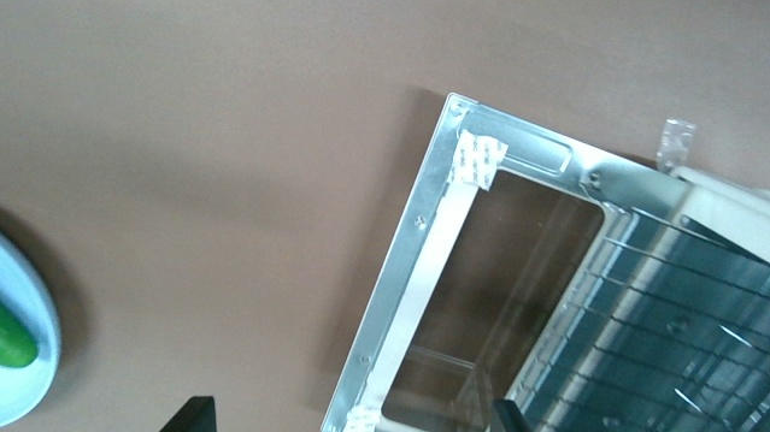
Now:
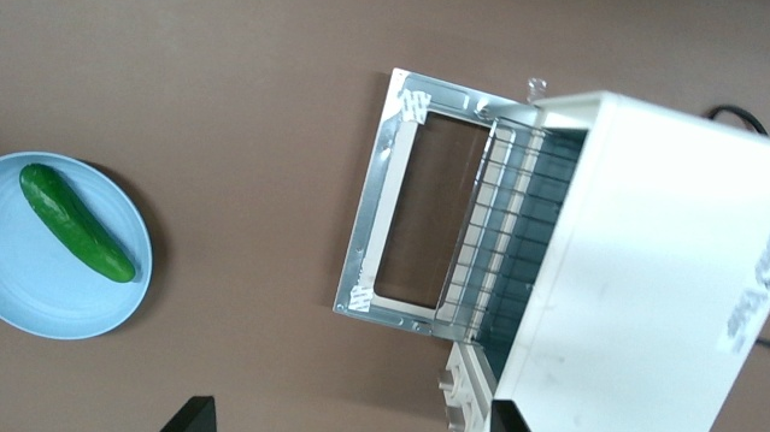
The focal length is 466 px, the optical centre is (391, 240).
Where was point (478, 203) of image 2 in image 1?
[558, 320]
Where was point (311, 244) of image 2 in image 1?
[295, 332]
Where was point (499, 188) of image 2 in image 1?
[595, 300]
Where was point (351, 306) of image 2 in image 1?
[347, 431]
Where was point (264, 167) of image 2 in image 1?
[228, 222]
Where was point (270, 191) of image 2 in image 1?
[237, 256]
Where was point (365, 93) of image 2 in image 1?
[396, 121]
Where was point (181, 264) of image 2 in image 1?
[107, 340]
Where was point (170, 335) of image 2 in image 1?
[95, 425]
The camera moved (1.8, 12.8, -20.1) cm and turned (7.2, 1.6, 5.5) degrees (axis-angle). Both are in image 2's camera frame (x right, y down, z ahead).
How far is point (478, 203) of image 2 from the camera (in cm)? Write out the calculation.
Same point in image 1: (558, 320)
Lens distortion: small
With the camera's turn undone = (558, 320) rotated by (-7.2, -1.6, -5.5) degrees = (558, 364)
Parallax in y = 364 − 203 = 161 px
Pixels from centre = 364 − 240 = 124 px
Depth = (focal length × move down − pixels from centre × move ahead) / parallax = (466 × 12.8 − 124 × (-20.1)) / 161 = (5964.8 − (-2492.4)) / 161 = 8457.2 / 161 = 52.5 cm
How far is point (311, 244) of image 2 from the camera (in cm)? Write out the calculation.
Same point in image 1: (295, 332)
Lens distortion: small
With the camera's turn undone = (295, 332) rotated by (-7.2, -1.6, -5.5) degrees = (290, 405)
Parallax in y = 405 − 244 = 161 px
Pixels from centre = 405 − 240 = 165 px
Depth = (focal length × move down − pixels from centre × move ahead) / parallax = (466 × 12.8 − 165 × (-20.1)) / 161 = (5964.8 − (-3316.5)) / 161 = 9281.3 / 161 = 57.6 cm
